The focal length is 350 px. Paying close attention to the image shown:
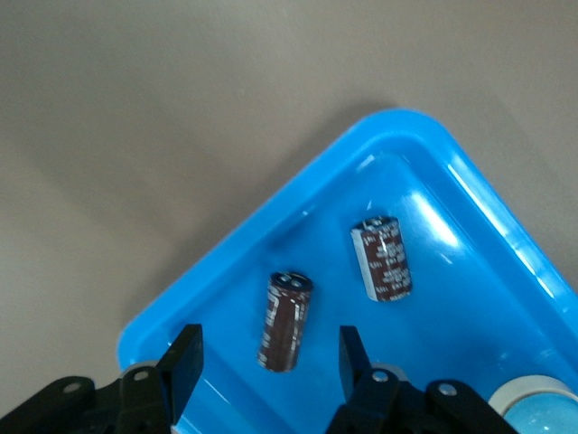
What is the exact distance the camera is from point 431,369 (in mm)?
250

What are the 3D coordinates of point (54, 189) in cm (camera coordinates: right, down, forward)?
(-17.1, -2.3, 25.0)

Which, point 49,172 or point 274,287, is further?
point 49,172

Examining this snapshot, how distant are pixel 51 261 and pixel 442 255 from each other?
0.284 m

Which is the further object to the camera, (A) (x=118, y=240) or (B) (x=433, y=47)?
(A) (x=118, y=240)

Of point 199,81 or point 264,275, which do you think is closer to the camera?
point 199,81

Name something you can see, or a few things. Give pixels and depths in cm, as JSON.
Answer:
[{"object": "capacitor", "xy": [285, 321], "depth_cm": 22.3}]

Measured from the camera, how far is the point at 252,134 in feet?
0.749

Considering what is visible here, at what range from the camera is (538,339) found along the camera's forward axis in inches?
9.32

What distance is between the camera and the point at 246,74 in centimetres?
22.0

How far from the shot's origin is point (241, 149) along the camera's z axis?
231 millimetres

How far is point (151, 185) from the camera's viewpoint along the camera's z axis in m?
0.243

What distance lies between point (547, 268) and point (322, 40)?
0.189m

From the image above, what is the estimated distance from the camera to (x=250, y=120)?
0.743 feet

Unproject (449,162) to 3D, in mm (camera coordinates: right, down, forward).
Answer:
(87, -32, 193)

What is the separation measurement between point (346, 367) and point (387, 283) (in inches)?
3.52

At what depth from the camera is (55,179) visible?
0.813ft

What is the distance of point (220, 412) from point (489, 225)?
0.225 meters
